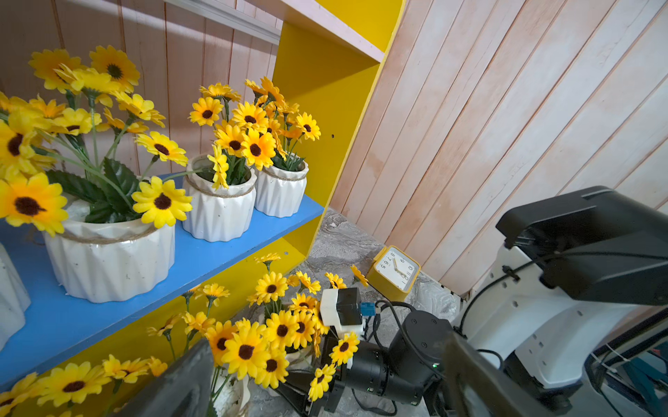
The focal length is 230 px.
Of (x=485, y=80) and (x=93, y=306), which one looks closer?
(x=93, y=306)

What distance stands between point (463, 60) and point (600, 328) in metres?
0.55

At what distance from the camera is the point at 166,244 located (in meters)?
0.22

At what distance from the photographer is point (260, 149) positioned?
0.758ft

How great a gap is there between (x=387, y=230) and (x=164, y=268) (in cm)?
65.7

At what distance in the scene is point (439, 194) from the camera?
2.198 ft

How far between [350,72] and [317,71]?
62mm

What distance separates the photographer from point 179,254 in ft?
0.90

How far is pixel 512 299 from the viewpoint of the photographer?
0.791 feet

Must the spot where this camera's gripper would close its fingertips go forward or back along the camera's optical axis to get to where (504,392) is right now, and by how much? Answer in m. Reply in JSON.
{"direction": "back", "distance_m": 0.029}

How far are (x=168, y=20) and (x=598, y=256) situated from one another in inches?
25.83

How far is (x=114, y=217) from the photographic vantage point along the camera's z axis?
20.0 cm

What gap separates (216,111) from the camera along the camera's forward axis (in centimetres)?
25.0

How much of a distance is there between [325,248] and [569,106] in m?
0.60

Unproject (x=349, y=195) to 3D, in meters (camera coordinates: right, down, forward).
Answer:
(0.073, -0.058, 0.823)

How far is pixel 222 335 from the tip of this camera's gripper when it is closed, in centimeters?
16.5

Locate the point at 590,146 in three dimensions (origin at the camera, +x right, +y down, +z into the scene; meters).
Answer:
(0.555, -0.133, 0.494)

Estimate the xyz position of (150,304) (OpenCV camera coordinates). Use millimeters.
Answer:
(-170, 81, 223)

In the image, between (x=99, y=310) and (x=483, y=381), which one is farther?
(x=99, y=310)

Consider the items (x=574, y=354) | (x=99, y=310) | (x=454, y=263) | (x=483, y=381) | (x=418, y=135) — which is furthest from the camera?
(x=454, y=263)

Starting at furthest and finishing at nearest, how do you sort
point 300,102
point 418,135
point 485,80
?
1. point 418,135
2. point 485,80
3. point 300,102

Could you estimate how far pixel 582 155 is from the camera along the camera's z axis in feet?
1.66

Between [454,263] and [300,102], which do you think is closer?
[300,102]

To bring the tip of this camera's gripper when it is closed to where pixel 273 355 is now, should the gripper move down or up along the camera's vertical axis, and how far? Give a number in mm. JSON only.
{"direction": "down", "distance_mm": 70}

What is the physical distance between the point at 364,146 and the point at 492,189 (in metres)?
0.37

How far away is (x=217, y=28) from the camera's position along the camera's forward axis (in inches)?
18.98

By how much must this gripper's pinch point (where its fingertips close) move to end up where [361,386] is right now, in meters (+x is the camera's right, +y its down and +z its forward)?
(0.042, 0.157, 0.202)
